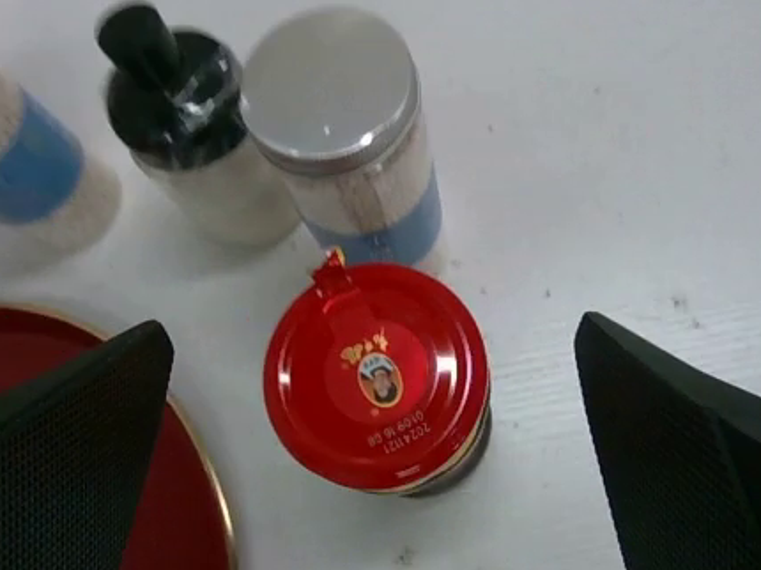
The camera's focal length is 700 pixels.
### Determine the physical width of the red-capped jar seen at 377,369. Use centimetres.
About 6.5 cm across.

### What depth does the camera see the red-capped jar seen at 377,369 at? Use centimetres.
20.0 cm.

